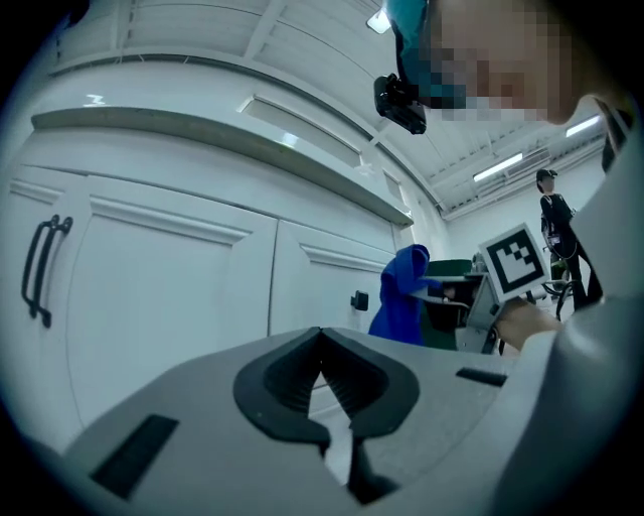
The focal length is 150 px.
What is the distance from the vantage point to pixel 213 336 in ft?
0.415

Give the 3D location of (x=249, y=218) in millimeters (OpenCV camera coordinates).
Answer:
(-90, -46, 179)

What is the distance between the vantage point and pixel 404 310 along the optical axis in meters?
0.184

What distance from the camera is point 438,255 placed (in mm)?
2578

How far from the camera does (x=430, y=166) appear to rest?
250.5cm

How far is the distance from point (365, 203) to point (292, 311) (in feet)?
0.893

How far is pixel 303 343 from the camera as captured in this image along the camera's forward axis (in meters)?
0.084

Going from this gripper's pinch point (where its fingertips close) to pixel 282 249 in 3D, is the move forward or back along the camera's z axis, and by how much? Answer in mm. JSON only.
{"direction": "forward", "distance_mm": 82}

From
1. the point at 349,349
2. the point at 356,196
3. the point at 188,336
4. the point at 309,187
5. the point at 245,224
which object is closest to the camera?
the point at 349,349

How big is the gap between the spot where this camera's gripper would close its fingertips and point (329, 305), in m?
0.108

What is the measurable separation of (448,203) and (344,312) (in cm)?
499.5

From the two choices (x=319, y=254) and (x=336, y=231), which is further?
(x=336, y=231)

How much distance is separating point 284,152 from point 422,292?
282 millimetres

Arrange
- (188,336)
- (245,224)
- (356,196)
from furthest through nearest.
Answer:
(356,196) → (245,224) → (188,336)

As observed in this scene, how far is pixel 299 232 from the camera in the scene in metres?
0.212

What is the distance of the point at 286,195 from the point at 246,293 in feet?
0.505

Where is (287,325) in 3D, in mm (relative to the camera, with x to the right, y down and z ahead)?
(-39, 85, 170)

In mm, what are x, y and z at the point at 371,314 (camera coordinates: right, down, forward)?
(96, 113, 262)

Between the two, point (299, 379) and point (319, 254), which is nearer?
point (299, 379)

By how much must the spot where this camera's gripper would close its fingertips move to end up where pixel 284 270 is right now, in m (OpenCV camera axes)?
(-0.053, -0.033, 0.077)

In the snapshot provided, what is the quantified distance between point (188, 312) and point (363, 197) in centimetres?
34.5

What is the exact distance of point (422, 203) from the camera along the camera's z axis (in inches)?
119.94

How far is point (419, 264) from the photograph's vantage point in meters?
0.189

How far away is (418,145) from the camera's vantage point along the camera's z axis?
210.4cm

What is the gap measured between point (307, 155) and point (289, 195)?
0.071 m

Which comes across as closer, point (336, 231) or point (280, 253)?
point (280, 253)

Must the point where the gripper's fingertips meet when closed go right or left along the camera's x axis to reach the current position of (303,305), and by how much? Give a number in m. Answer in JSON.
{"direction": "left", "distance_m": 0.030}
